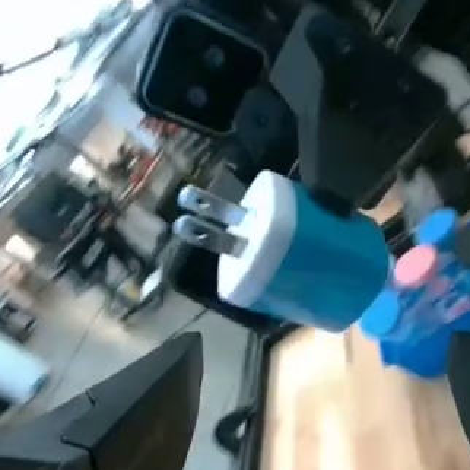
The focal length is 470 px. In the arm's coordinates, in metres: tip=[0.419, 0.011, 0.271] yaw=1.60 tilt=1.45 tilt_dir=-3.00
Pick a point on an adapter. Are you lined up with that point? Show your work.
Adapter: pixel (302, 266)
Spot straight below the gripper: (328, 349)
Error right in the picture ≈ 0.010 m (as if seen from straight overhead; perspective puts the point's pixel left of the landing spot)
Error up in the picture ≈ 0.004 m
Picture right, in the arm's axes = (cos(yaw), sin(yaw)) = (cos(1.60), sin(1.60)) = (-0.029, 1.000)
Picture up, in the arm's axes = (-sin(yaw), cos(yaw)) = (-1.000, -0.029)
Move = error right * picture right + error up * picture up = 0.010 * (-0.029, 1.000) + 0.004 * (-1.000, -0.029) = (-0.004, 0.010) m
Target = tip + move = (0.419, 0.011) + (-0.004, 0.010) = (0.415, 0.021) m
Length of the move = sqrt((-0.004)^2 + 0.010^2) = 0.011 m
Lined up (within 0.02 m)? 0.011 < 0.02, so yes
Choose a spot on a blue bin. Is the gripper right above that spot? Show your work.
Blue bin: pixel (454, 310)
Spot straight below the gripper: (328, 349)
Error right in the picture ≈ -0.016 m (as if seen from straight overhead; perspective puts the point's pixel right of the landing spot)
Error up in the picture ≈ 0.254 m
Picture right, in the arm's axes = (cos(yaw), sin(yaw)) = (cos(1.60), sin(1.60)) = (-0.029, 1.000)
Picture up, in the arm's axes = (-sin(yaw), cos(yaw)) = (-1.000, -0.029)
Move = error right * picture right + error up * picture up = -0.016 * (-0.029, 1.000) + 0.254 * (-1.000, -0.029) = (-0.254, -0.023) m
Target = tip + move = (0.419, 0.011) + (-0.254, -0.023) = (0.165, -0.012) m
Length of the move = sqrt((-0.254)^2 + (-0.023)^2) = 0.255 m
Lined up (within 0.02 m)? 0.255 >= 0.02, so no
